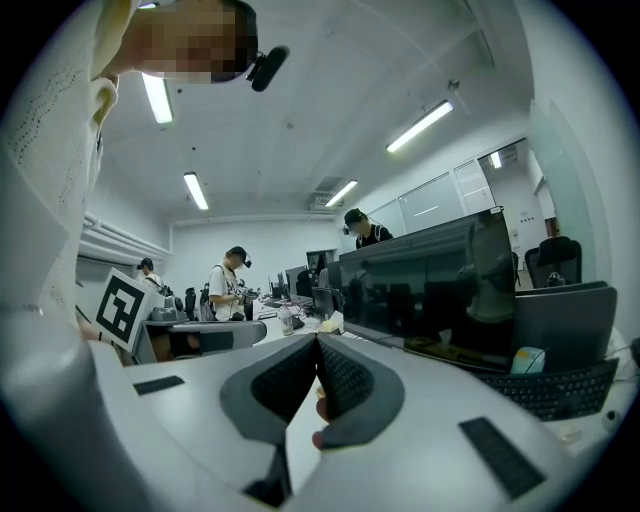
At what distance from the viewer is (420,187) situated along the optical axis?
7.899 ft

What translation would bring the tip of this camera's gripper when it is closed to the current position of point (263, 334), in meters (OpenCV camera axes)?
(-0.057, 0.033, 0.048)

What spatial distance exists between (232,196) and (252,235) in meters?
1.192

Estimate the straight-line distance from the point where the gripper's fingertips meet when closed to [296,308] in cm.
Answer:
162.5

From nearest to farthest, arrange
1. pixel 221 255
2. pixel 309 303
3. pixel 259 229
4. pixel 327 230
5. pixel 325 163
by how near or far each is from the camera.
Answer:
pixel 309 303, pixel 325 163, pixel 221 255, pixel 259 229, pixel 327 230

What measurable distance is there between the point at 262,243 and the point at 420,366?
4.392 meters

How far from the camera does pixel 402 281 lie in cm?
42.3

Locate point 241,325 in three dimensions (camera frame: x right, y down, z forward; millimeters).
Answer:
(-81, 70, 139)

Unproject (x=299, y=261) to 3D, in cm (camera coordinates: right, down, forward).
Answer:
(-60.7, 9.9, 445.3)

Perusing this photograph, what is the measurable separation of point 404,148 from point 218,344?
3.751 meters

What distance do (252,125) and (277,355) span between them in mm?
2949

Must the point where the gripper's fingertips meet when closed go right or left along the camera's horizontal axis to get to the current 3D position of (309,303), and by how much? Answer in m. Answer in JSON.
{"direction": "left", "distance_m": 0.076}

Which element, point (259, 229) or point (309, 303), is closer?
point (309, 303)

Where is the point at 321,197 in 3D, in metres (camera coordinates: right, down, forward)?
(0.048, -1.787, 4.251)

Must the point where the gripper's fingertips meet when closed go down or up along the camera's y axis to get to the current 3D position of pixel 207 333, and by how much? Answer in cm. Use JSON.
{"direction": "down", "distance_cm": 2.0}

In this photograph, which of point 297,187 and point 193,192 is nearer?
point 193,192

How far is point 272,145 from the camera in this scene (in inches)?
91.66

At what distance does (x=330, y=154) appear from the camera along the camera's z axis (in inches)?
113.03

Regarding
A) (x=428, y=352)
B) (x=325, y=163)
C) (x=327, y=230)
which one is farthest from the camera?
(x=327, y=230)

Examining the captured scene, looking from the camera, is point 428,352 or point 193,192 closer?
point 428,352

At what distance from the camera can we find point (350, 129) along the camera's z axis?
2252 mm

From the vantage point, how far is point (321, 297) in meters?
1.160

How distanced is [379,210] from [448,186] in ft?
5.319

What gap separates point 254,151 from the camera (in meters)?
2.354

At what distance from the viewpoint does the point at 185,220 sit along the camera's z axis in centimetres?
307.7

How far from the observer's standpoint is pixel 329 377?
8.6cm

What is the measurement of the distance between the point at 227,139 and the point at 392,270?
3058 millimetres
